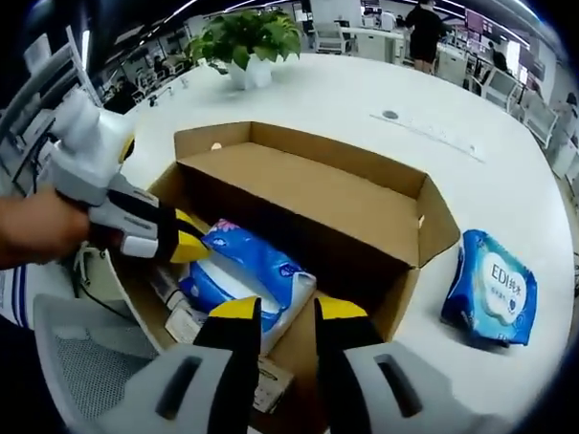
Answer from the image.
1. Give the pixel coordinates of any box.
(362, 189)
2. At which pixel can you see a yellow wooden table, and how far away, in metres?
Yellow wooden table not found
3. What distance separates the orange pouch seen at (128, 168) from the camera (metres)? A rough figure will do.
Not in the image
